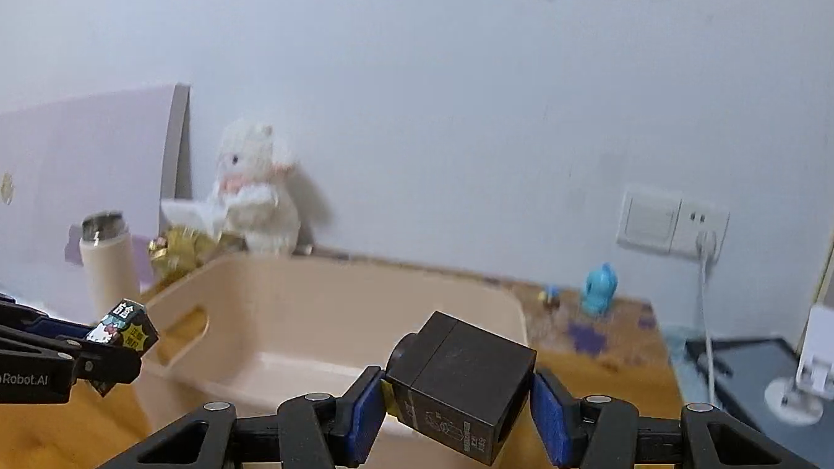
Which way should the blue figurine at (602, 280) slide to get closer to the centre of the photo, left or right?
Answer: left
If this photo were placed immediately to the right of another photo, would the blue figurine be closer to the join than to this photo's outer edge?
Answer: no
